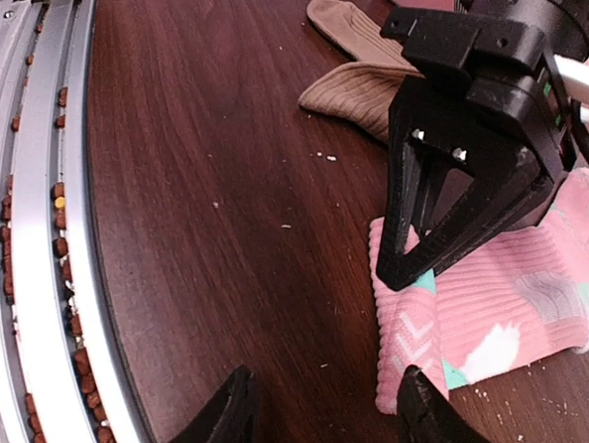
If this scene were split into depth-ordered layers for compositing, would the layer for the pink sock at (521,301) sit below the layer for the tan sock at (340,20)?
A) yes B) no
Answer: B
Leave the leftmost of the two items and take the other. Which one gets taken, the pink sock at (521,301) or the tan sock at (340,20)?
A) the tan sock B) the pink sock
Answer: B
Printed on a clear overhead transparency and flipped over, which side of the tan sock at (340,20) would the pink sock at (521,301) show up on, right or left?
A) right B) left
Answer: B
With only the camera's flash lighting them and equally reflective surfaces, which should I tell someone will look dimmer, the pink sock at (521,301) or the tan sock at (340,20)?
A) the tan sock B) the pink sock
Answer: A
